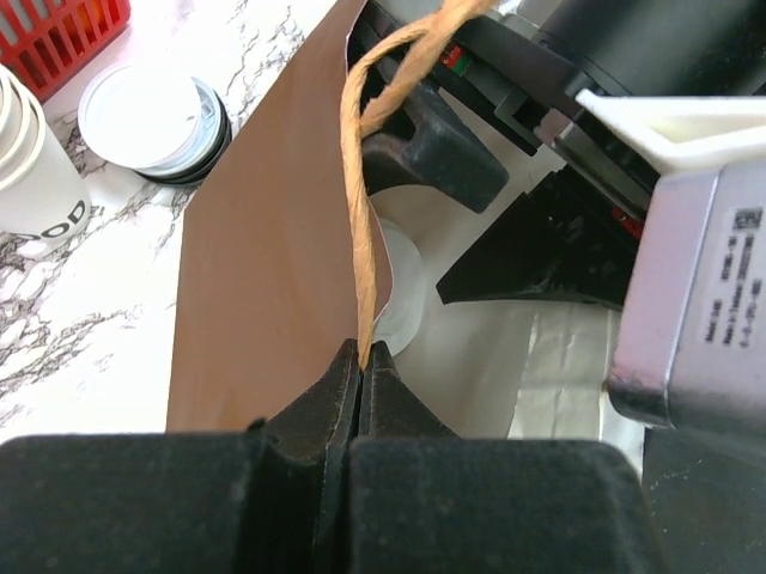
Not the length, the width: how wide is the lid at 139,110, in cm? Number only.
9.1
